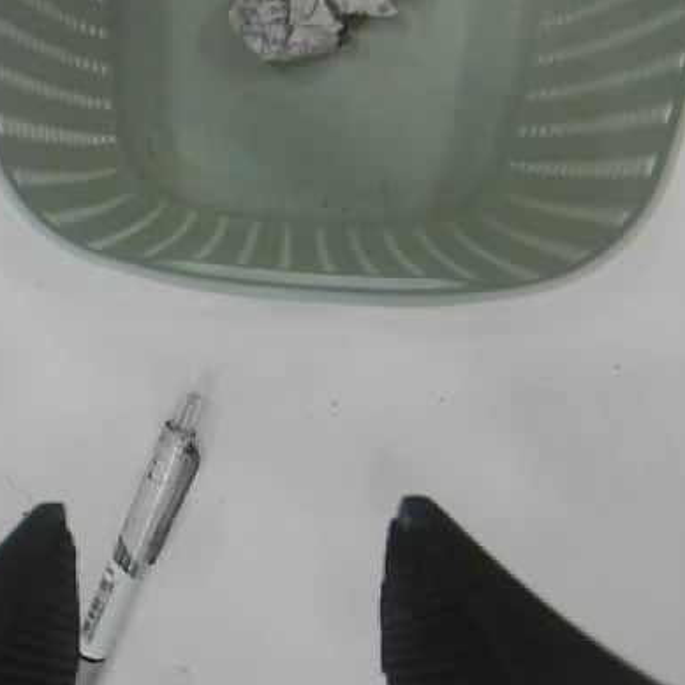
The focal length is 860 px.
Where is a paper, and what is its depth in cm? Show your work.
Position in the image: (293, 11)
Edge pixels: (231, 7), (395, 7)
Size in pixels = 395 - 231 = 164 px
True size: about 4.6 cm
Distance = focal length * true size / size in pixels = 860 * 4.6 / 164 = 24.1 cm
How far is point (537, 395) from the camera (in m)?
0.278
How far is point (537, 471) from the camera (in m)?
0.281
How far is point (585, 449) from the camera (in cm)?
27.9
